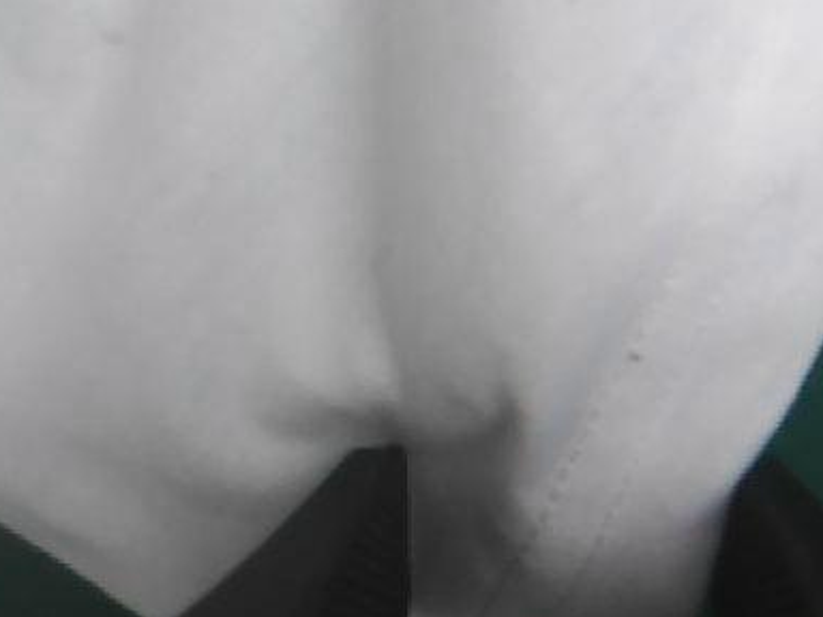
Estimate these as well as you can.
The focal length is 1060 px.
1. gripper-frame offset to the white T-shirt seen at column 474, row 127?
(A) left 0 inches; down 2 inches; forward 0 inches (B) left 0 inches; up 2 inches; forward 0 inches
(B) left 0 inches; up 2 inches; forward 0 inches
